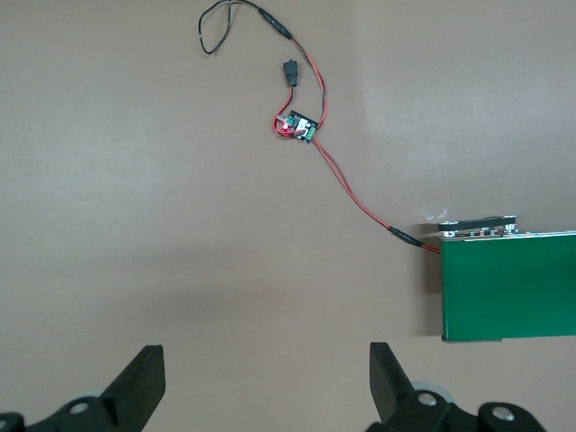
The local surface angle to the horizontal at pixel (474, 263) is 2 deg.
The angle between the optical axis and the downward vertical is 7 deg.
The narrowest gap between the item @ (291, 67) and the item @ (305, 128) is 3.8 cm.
